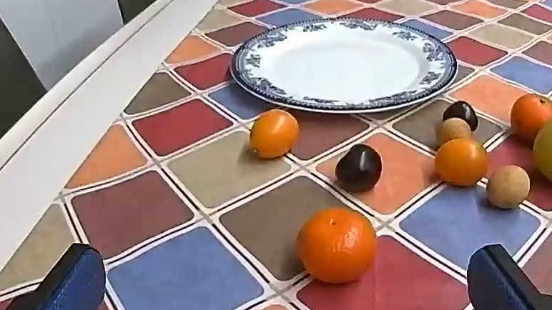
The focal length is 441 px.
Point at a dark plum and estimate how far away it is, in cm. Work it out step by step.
Pixel: (357, 167)
Opposite edges: (345, 188), (374, 149)
Apparent size = sqrt((374 - 345)**2 + (188 - 149)**2) = 49 px
True size ~ 3.0 cm
Distance from the camera = focal length * true size / apparent size = 441 * 3.0 / 49 = 27.0 cm
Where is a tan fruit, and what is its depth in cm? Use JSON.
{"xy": [454, 130], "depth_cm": 28.8}
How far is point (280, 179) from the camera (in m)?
0.292
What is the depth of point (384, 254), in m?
0.230
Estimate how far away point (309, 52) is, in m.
0.456
